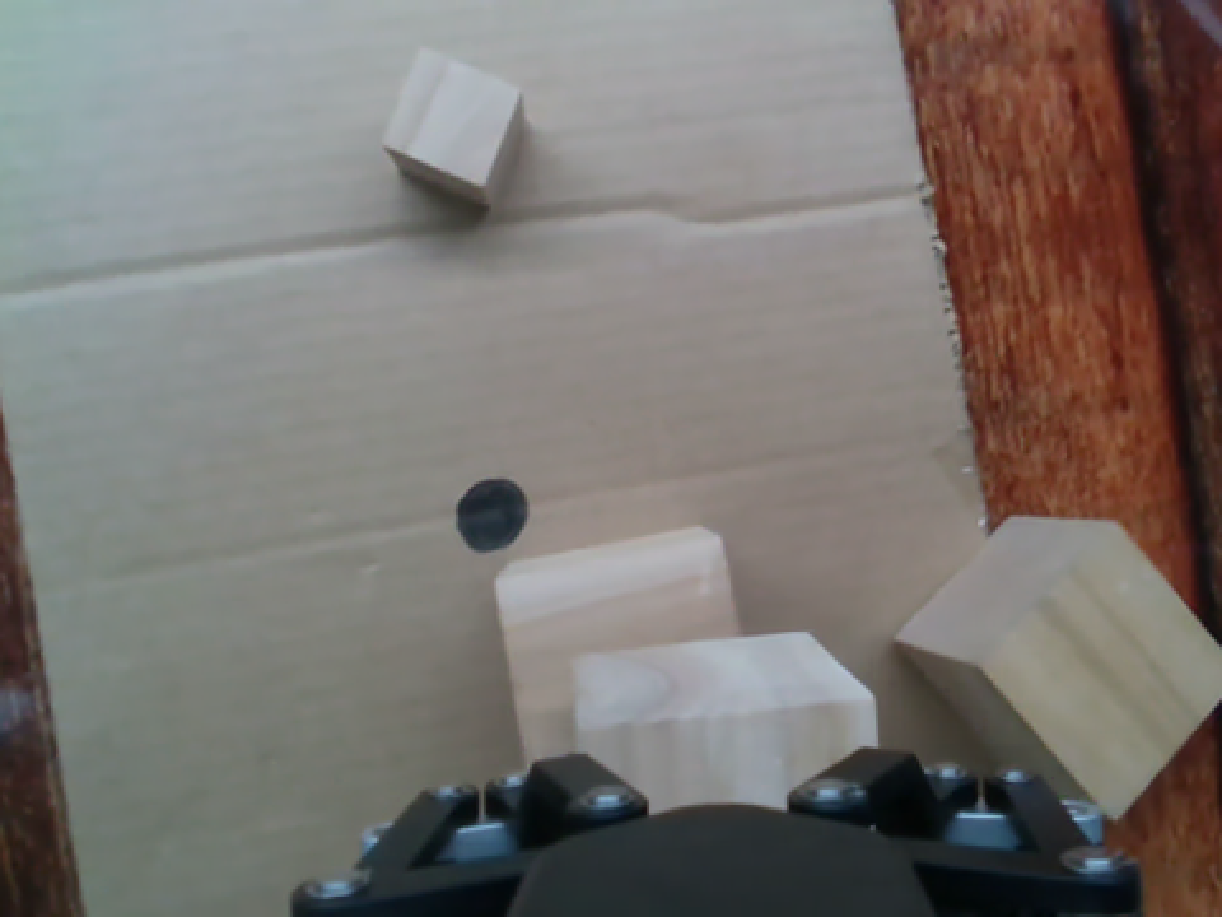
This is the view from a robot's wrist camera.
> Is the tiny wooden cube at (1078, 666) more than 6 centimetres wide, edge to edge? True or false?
true
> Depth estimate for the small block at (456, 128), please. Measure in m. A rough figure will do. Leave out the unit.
0.32
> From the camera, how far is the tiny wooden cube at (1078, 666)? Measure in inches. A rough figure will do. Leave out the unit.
12
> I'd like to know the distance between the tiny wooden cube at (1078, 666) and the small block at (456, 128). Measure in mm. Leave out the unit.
228
